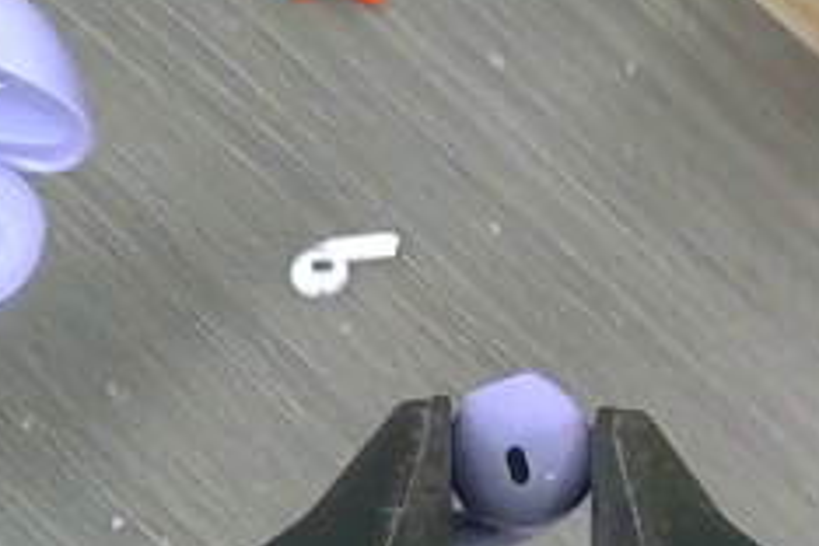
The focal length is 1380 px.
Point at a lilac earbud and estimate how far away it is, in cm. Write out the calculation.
Position in the image: (516, 432)
Edge pixels: (521, 376), (521, 526)
Size in the image = 526 - 376 = 150 px
Actual size ≈ 1.5 cm
Distance = focal length * actual size / size in the image = 1380 * 1.5 / 150 = 13.8 cm
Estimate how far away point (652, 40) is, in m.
0.431
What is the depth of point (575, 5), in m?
0.428
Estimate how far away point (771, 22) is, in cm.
44.3
